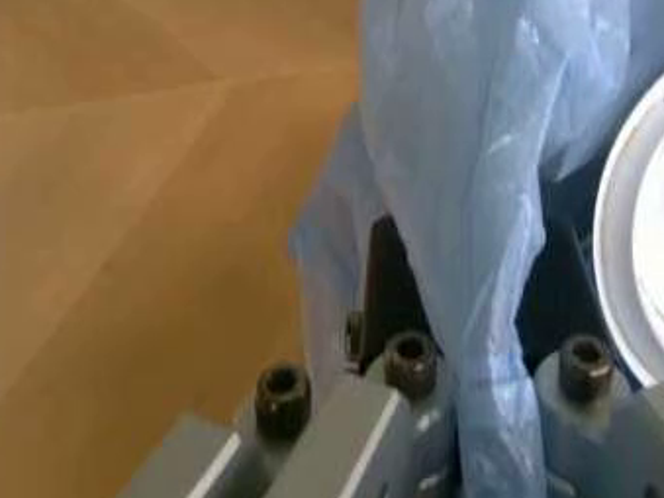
Prompt: Give the 3D distance separating the spot at pixel (441, 48) and the spot at pixel (269, 214). Tell me briefly.
Response: Looks like 42.0 cm.

Prompt: I want the one farther from the camera, the spot at pixel (441, 48) or the spot at pixel (226, 202). Tell me briefly.
Response: The spot at pixel (226, 202) is more distant.

Prompt: How far does the camera sit from the light-blue bag liner at (473, 214)? Tell me briefly.
Response: Its depth is about 9.5 cm.

